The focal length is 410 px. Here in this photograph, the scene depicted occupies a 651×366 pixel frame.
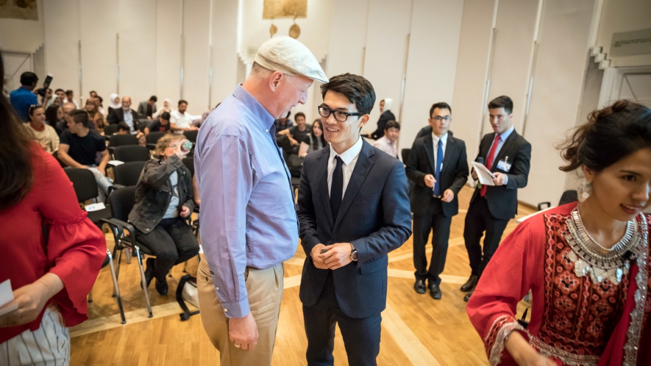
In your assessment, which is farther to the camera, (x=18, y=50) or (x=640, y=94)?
(x=18, y=50)

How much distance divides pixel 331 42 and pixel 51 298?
982cm

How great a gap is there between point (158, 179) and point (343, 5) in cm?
819

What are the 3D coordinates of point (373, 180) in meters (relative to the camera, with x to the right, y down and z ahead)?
(0.22, -0.01, 1.90)

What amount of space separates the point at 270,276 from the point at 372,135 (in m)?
6.12

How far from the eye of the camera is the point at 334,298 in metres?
1.95

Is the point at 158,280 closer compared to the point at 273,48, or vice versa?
the point at 273,48

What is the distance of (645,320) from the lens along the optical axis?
1.19 m

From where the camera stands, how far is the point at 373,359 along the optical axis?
1.98 metres

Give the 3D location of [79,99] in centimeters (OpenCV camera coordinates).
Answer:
(-831, -283, 1374)

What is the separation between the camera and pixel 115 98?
11.1 m

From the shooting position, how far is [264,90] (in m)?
1.53

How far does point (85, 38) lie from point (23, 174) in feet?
48.4

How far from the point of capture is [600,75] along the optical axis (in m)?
6.86

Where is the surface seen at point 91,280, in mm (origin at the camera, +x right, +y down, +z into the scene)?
(-785, 325, 1361)

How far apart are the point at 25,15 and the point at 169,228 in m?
13.9

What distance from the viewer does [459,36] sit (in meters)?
9.95

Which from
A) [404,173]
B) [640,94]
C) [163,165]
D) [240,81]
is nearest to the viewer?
[404,173]

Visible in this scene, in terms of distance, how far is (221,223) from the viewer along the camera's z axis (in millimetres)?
1348

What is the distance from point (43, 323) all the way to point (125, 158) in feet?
16.6

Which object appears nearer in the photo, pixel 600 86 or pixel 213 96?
pixel 600 86

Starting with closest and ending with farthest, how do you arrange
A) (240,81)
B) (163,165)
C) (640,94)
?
(163,165), (640,94), (240,81)

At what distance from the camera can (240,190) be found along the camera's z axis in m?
1.36
